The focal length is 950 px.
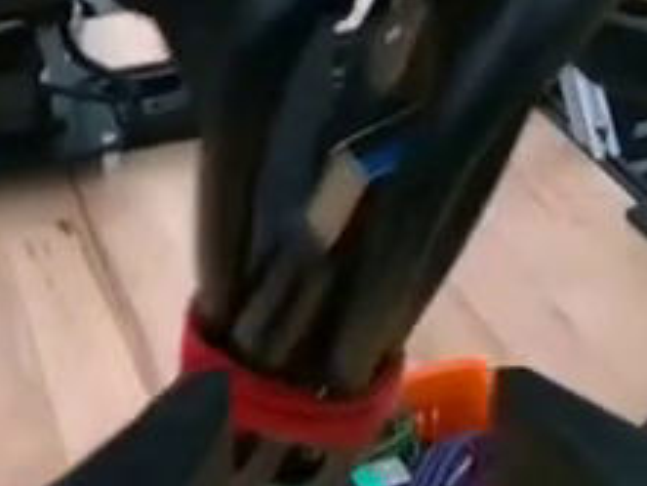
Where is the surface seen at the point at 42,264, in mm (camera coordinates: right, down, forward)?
(-161, 13, 534)

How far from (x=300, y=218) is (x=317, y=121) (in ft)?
0.039

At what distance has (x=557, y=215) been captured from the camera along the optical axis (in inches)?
23.64

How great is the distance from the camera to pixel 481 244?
1.885ft

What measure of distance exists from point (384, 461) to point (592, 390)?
0.171 m

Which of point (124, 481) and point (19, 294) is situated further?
point (19, 294)

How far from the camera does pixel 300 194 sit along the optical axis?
11.0 cm

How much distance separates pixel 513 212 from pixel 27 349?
12.00 inches

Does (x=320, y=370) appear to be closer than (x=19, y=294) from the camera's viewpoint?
Yes

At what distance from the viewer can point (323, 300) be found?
0.112 metres

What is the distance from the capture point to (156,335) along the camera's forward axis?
0.498 m

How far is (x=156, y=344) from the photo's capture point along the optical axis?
19.40 inches

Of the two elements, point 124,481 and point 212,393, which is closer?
point 124,481

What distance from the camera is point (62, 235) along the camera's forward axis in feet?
1.814

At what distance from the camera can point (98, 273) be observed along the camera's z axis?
53.1 cm

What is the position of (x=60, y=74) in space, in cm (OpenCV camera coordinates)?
(-17.4, -11.1, 61.9)

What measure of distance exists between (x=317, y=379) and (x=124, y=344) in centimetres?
38.9
